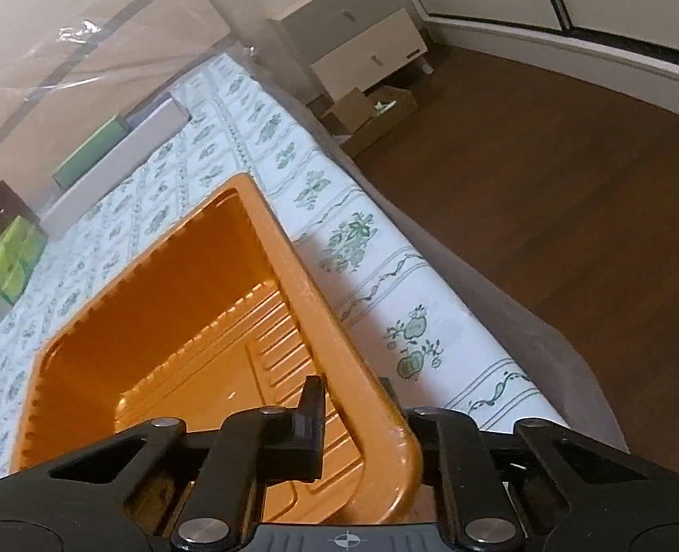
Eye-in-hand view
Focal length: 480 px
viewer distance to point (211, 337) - 11.6in
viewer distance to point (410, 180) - 52.5in
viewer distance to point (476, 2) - 54.8in
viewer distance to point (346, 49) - 60.9in
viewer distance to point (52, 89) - 59.8in
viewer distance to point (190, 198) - 21.1in
